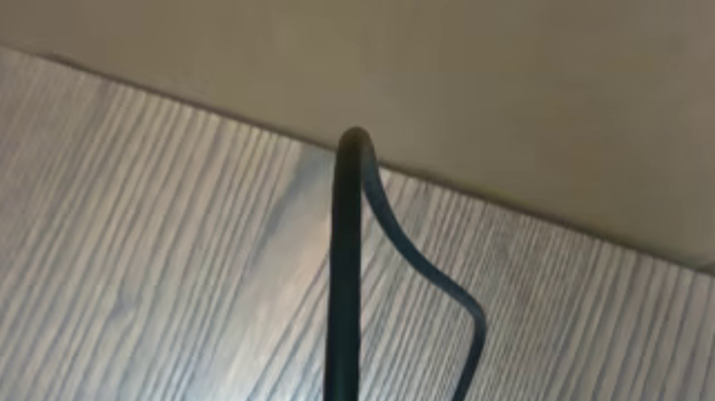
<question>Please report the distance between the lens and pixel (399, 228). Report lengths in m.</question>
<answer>Its depth is about 0.383 metres.</answer>
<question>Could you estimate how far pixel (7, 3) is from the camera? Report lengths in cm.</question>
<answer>Close to 35.9 centimetres.</answer>
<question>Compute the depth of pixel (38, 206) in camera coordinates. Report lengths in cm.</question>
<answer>Approximately 40.0 centimetres.</answer>
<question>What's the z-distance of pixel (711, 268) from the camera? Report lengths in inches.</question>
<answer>Close to 14.1 inches.</answer>
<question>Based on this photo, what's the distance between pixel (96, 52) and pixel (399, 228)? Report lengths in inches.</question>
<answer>That's roughly 7.2 inches.</answer>
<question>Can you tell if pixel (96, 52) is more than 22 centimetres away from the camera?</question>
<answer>Yes.</answer>
